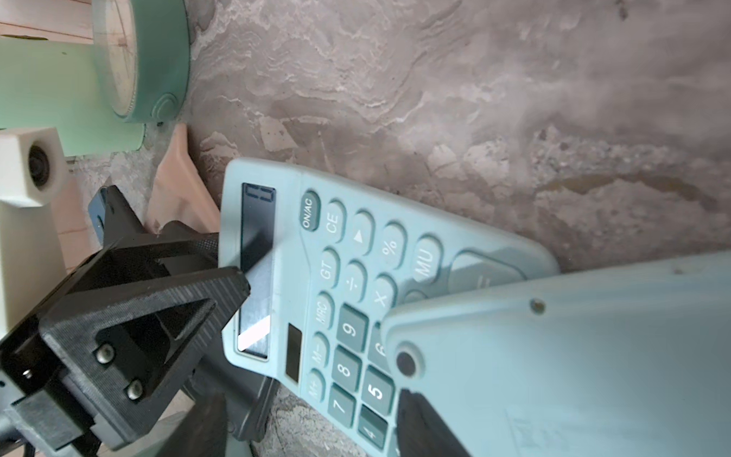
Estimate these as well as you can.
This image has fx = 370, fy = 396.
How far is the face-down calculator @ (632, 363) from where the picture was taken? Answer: 0.104 metres
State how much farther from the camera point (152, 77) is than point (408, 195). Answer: 0.086 metres
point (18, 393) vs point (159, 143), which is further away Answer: point (159, 143)
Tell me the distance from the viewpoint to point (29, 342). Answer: 0.134 metres
